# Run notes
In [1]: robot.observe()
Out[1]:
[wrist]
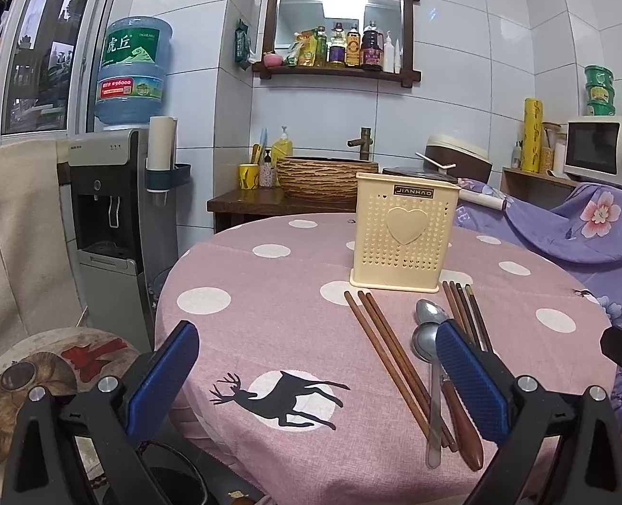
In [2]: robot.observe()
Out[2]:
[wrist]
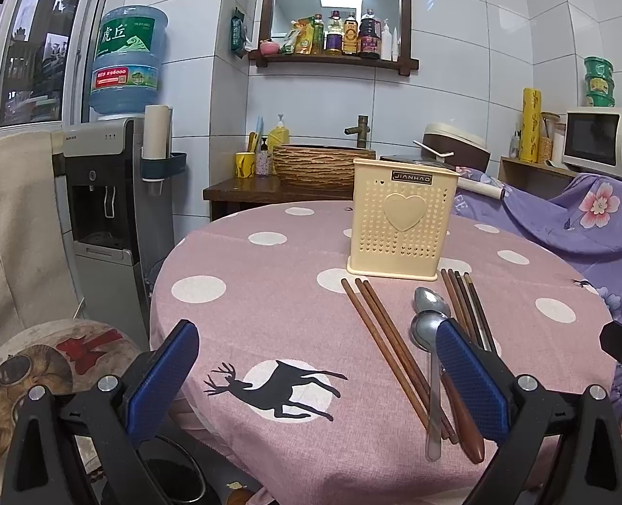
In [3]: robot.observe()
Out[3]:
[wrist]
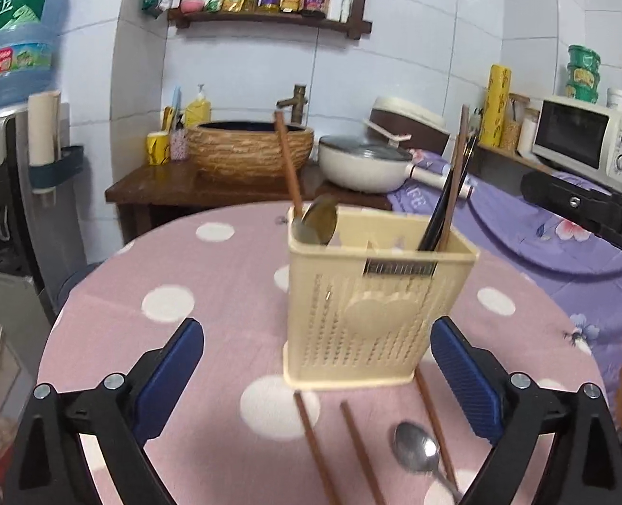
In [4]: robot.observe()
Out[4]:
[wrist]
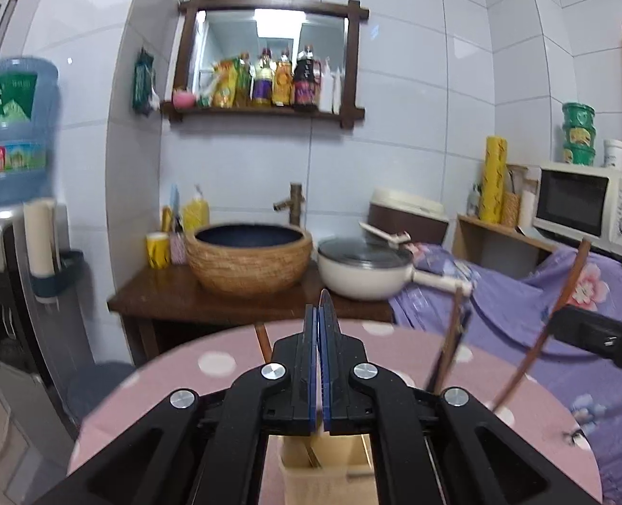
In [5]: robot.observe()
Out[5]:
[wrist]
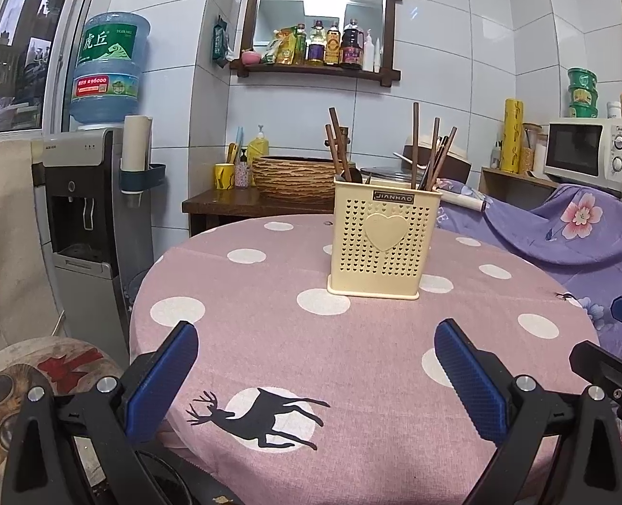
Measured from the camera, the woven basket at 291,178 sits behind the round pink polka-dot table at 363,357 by 25.0 inches.
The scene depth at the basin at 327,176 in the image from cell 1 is 36.5 inches.
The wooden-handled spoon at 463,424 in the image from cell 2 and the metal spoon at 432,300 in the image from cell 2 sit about 6.2 inches from each other.
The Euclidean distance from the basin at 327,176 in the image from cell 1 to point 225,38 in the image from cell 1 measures 25.9 inches.
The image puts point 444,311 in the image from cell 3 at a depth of 8.7 inches.
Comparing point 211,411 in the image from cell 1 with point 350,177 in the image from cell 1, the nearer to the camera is point 211,411 in the image from cell 1.
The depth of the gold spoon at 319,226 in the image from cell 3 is 8.7 inches.
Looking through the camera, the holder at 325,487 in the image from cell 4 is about 6.9 inches away.
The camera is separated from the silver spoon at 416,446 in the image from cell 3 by 7.5 inches.
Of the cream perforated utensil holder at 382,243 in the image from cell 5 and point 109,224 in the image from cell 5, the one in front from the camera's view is the cream perforated utensil holder at 382,243 in the image from cell 5.
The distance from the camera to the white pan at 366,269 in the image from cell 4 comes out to 29.4 inches.
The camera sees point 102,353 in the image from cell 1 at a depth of 14.1 inches.
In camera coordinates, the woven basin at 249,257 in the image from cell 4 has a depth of 28.0 inches.
